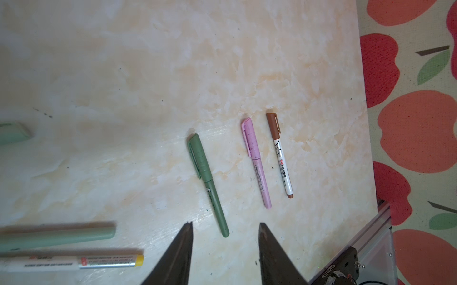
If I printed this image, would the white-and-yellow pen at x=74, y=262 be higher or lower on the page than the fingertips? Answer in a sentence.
The white-and-yellow pen at x=74, y=262 is lower in the image.
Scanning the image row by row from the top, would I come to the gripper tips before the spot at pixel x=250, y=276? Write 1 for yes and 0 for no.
1.
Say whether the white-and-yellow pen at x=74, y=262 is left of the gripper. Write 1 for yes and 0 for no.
1
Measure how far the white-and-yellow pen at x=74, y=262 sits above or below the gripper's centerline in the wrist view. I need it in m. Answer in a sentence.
In the gripper frame, the vertical correction needed to align with the white-and-yellow pen at x=74, y=262 is 0.073 metres down.
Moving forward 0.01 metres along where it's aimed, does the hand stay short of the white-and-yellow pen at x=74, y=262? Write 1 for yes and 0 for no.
1
